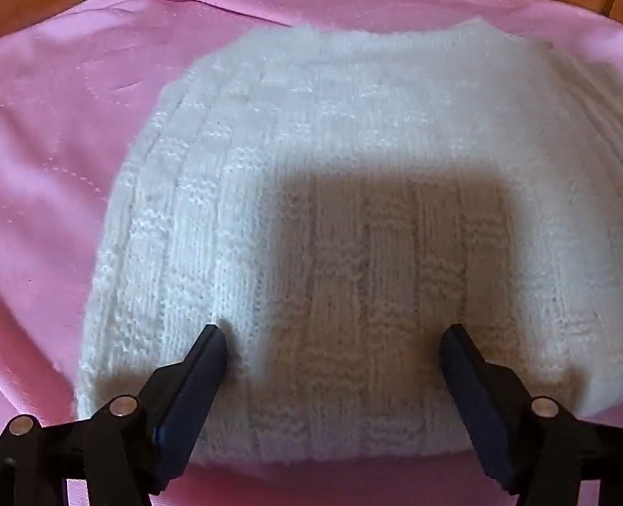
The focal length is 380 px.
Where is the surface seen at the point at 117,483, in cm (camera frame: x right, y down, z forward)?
(-3.4, 4.0, 5.1)

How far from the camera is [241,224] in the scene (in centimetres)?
12.5

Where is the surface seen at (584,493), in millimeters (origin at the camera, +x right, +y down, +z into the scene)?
(104, 95, 96)

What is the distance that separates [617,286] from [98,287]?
0.608 ft

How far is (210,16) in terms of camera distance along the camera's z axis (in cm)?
28.2

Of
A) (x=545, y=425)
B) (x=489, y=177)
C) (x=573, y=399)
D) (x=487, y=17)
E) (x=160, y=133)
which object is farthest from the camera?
(x=487, y=17)

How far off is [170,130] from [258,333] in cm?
9.9

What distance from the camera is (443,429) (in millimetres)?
100

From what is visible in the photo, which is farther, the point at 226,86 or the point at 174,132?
the point at 226,86

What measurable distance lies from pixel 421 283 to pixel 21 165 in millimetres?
251

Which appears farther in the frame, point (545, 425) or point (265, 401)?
point (265, 401)

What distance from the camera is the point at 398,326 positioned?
0.11 meters

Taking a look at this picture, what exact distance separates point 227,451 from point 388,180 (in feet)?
0.34

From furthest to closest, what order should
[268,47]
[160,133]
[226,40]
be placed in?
[226,40] > [268,47] > [160,133]

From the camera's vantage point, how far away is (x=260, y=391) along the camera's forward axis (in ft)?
0.34

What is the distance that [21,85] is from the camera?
24.8 centimetres

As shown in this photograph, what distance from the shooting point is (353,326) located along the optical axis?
0.11 meters

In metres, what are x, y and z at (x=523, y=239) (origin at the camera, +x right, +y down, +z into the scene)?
(0.074, -0.004, 0.118)

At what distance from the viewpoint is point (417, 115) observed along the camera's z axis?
0.15 metres

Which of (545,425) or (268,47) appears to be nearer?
(545,425)

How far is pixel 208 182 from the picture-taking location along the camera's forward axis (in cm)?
13.4

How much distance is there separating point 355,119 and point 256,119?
43 mm

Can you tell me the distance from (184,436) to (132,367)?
1.54 inches
